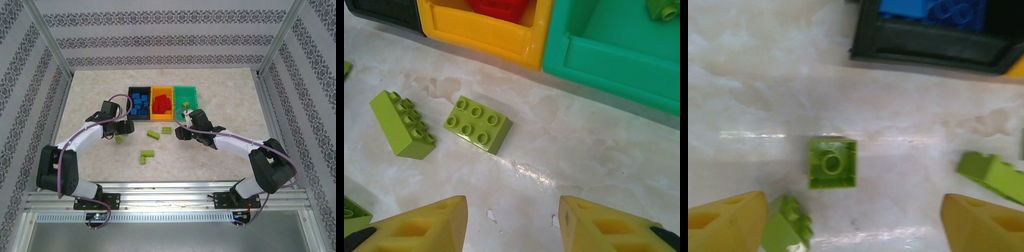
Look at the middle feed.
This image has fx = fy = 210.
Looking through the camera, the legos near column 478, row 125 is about 165 millimeters away.
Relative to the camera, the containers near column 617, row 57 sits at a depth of 123 millimeters.
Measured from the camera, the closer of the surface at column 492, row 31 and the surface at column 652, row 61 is the surface at column 652, row 61.
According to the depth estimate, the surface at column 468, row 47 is 176 millimeters from the camera.
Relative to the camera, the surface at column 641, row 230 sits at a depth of 62 millimeters.
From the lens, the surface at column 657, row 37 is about 162 millimeters away.
